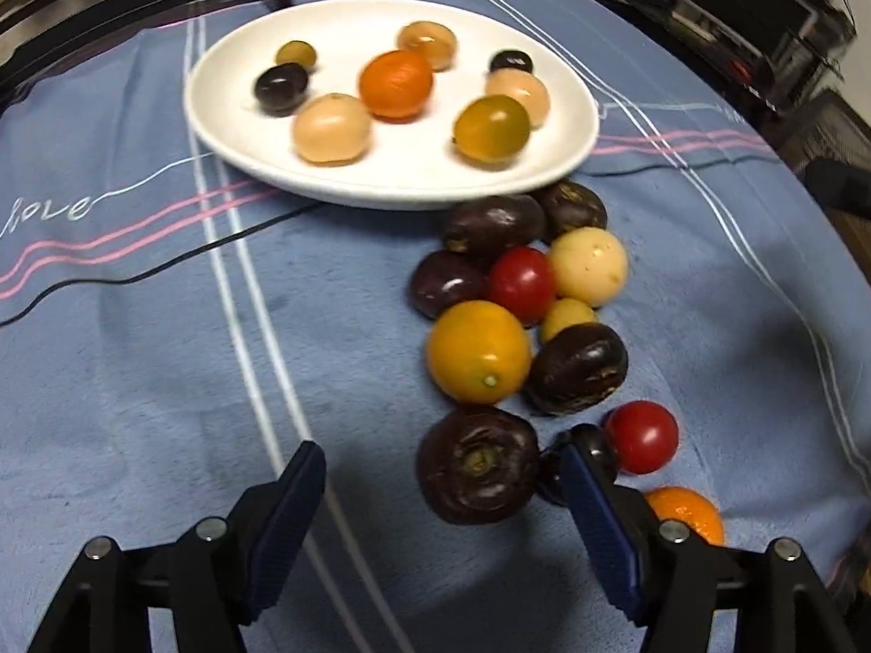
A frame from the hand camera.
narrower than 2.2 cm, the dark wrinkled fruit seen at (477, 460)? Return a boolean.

false

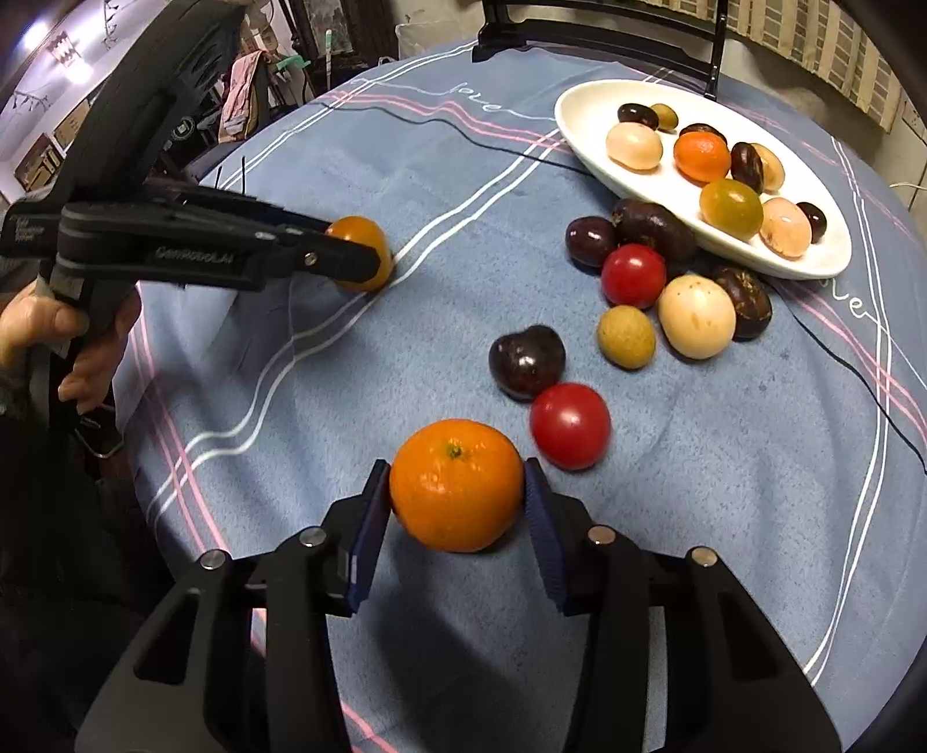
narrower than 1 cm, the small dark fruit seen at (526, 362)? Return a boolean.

false

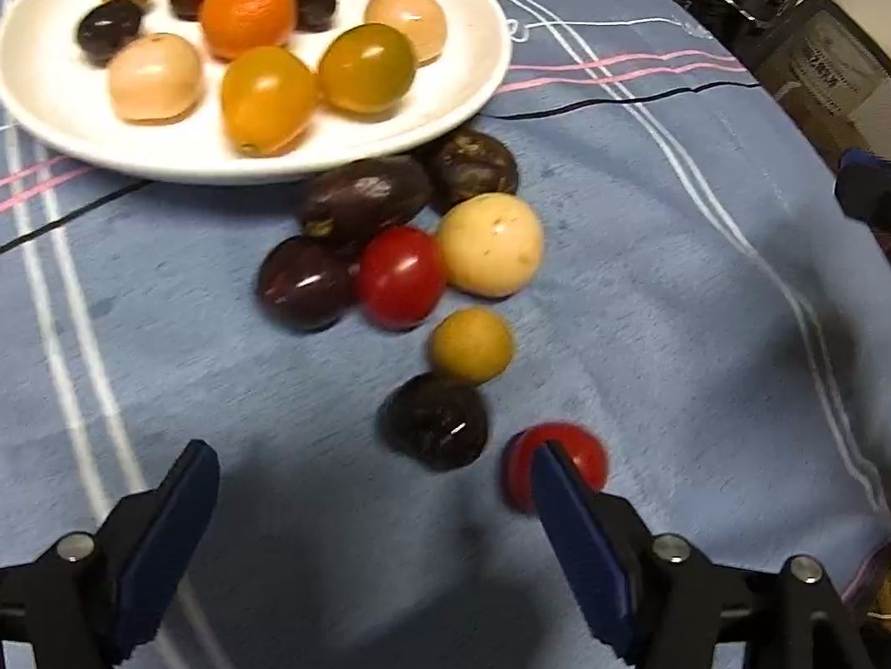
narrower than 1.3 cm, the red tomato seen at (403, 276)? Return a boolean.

false

